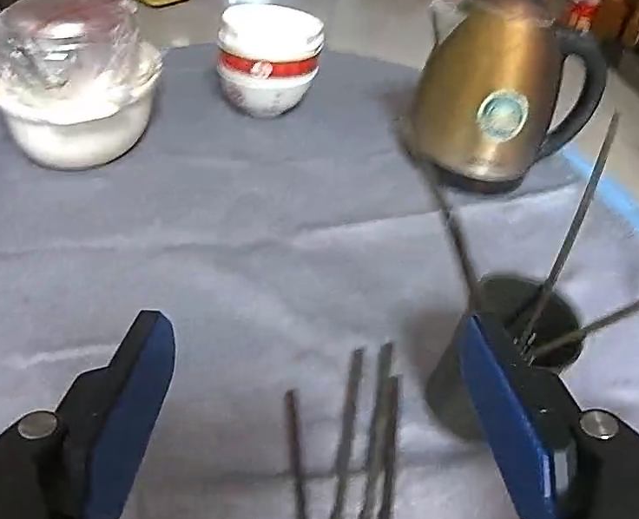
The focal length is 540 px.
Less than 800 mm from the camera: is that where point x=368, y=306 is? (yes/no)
Yes.
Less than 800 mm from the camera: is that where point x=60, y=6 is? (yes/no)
Yes.
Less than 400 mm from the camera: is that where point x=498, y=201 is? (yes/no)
No.
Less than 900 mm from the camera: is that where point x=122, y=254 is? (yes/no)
Yes.
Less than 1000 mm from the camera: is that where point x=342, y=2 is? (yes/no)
No.
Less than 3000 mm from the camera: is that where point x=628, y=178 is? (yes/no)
Yes.
